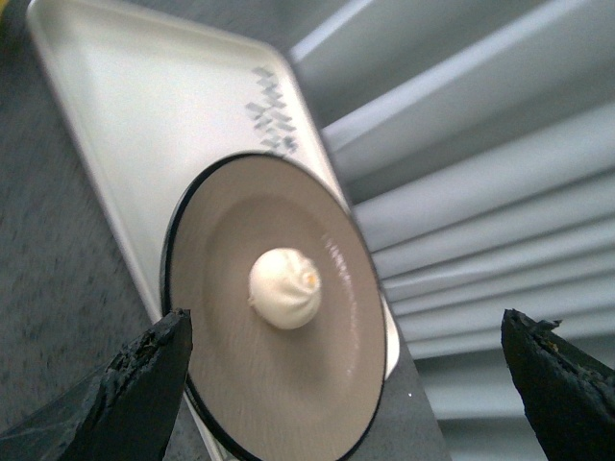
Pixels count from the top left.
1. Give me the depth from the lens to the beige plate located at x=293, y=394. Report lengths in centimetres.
25.8
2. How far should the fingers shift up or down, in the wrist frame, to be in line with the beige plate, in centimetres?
15.3 down
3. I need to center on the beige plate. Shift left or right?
left
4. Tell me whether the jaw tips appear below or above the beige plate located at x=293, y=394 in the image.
above
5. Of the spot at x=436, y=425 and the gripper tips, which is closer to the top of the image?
the gripper tips
